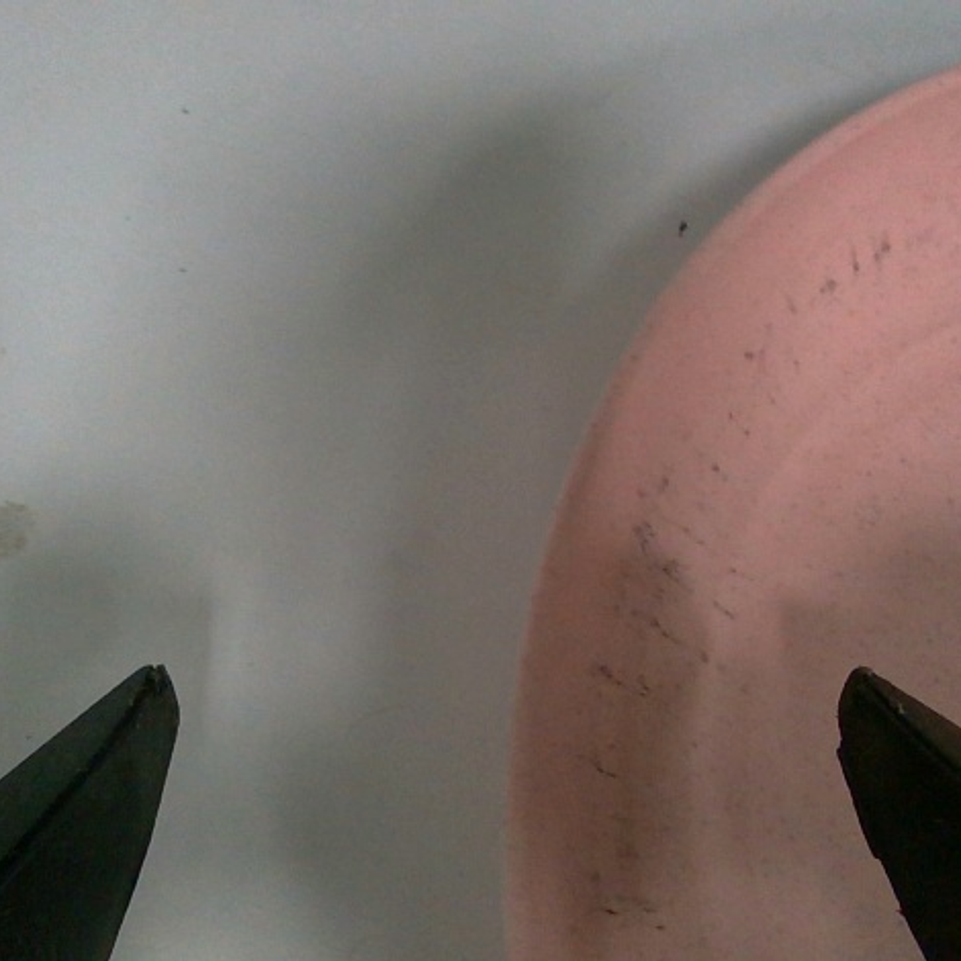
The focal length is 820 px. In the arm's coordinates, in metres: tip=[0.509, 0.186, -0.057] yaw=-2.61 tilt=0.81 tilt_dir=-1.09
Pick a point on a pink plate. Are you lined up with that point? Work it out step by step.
Pink plate: pixel (818, 489)
Where the gripper would land if it went straight down: (468, 684)
Gap right in the picture ≈ 0.052 m
Gap up in the picture ≈ 0.029 m
Picture right, in the arm's axes = (cos(yaw), sin(yaw)) = (cos(-2.61), sin(-2.61)) = (-0.862, -0.507)
Picture up, in the arm's axes = (-sin(yaw), cos(yaw)) = (0.507, -0.862)
Move = gap right × picture right + gap up × picture up = 0.052 × (-0.862, -0.507) + 0.029 × (0.507, -0.862) = (-0.030, -0.051) m
New position = tip + move = (0.509, 0.186) + (-0.030, -0.051) = (0.479, 0.135) m
Length of the move = √((-0.030)² + (-0.051)²) = 0.059 m
Lined up (within 0.02 m)? 0.059 ≥ 0.02, so no
